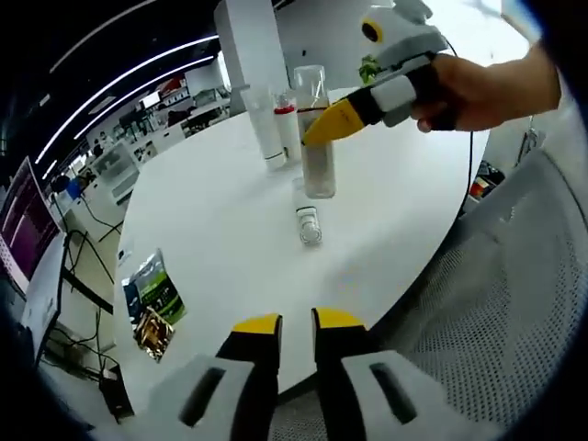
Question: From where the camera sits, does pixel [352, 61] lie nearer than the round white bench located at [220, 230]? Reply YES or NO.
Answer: NO.

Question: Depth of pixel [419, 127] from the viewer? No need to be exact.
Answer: 160 mm.

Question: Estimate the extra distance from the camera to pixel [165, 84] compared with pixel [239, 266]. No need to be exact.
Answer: 2889 mm.

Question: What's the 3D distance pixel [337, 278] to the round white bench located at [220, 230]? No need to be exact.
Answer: 204 mm.

